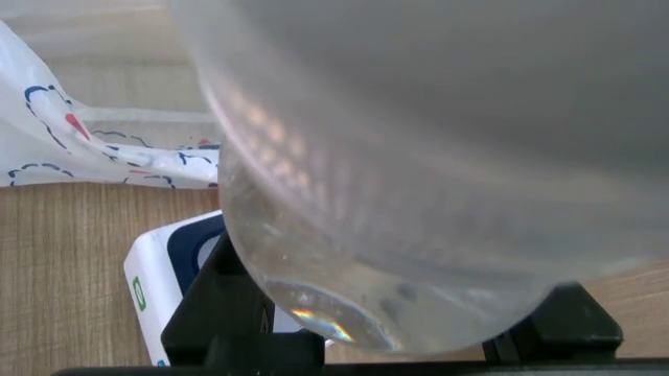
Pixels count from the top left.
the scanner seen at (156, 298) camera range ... 0.16 m
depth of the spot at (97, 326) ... 0.18 m
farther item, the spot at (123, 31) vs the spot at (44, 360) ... The spot at (123, 31)
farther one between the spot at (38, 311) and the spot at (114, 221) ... The spot at (114, 221)
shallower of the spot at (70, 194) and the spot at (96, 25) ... The spot at (70, 194)
